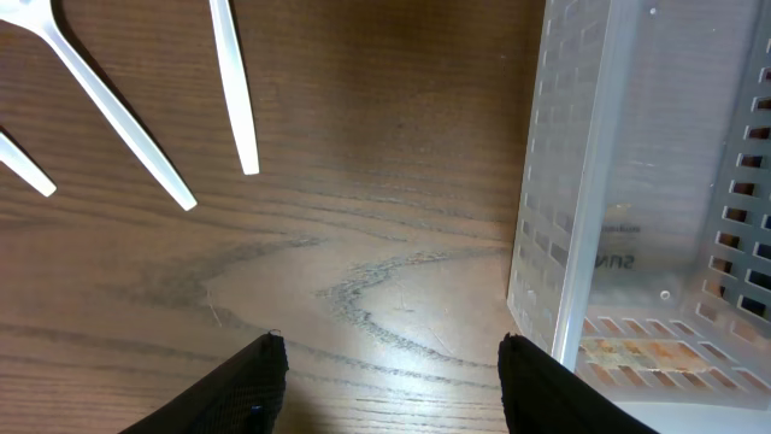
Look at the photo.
### For alignment with the spoon located at (x=15, y=157), how much vertical motion in the tool frame does the gripper need? Answer in cm.
1.3 centimeters up

### Moving forward 21 centimeters along where it's aimed, does the hand stay short of the white container located at (x=641, y=282)? Write 1 for yes and 0 for no.
0

### Give me the side offset to the white container located at (x=641, y=282), measured from the fingertips. Answer in cm.
14.4 centimeters to the right

